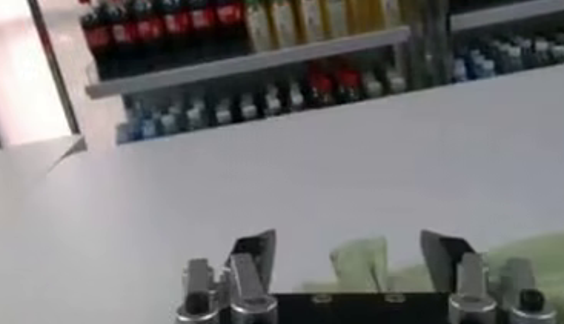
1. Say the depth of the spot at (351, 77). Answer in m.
1.43 m
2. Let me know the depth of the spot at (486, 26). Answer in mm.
1588 mm
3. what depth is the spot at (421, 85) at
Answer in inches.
55 in
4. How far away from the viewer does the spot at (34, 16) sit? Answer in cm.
124 cm
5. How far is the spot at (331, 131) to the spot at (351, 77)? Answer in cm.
91 cm
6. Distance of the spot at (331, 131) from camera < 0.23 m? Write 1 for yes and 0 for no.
0
